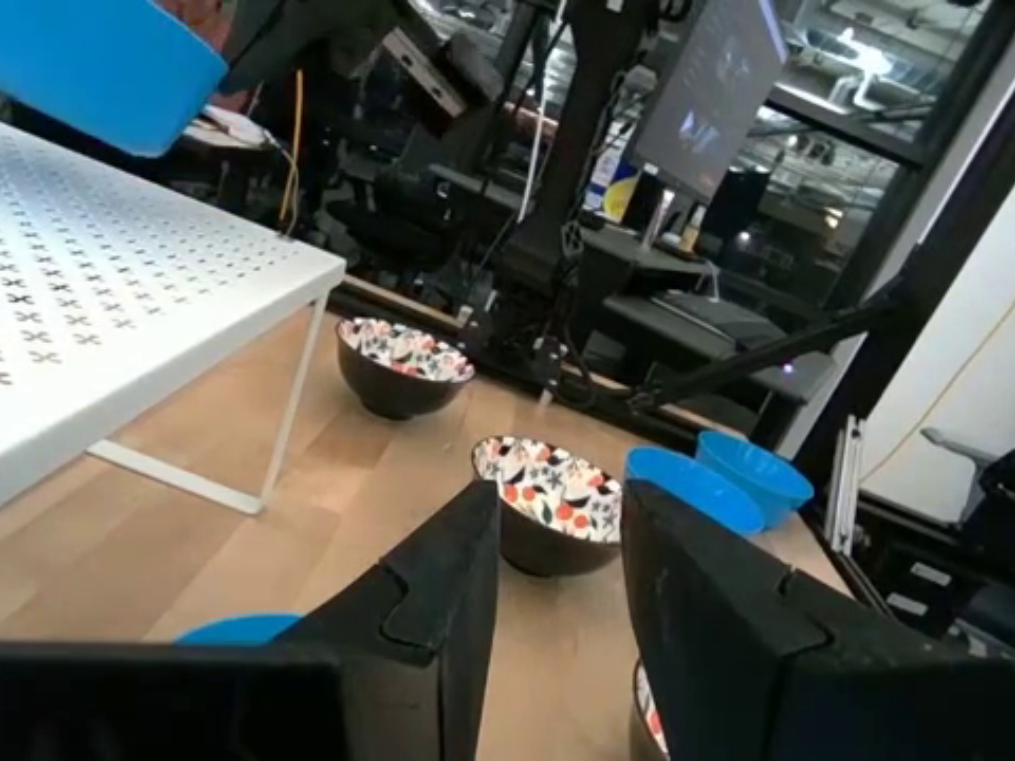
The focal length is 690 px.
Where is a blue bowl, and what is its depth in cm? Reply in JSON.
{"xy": [736, 457], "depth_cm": 71.0}
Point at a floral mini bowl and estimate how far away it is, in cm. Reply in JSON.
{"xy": [557, 493], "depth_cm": 49.7}
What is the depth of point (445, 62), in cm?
33.7
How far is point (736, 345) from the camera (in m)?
1.195
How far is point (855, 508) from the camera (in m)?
0.725
